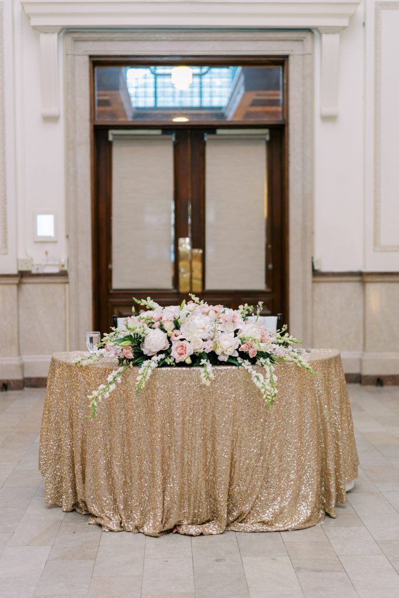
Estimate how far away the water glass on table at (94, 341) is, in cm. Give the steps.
Edge pixels: (93, 331), (93, 352)
True size ~ 10.9 cm
Apparent size = 352 - 331 = 21 px
Focal length ~ 750 px
Distance from the camera = focal length * true size / apparent size = 750 * 10.9 / 21 = 389.3 cm
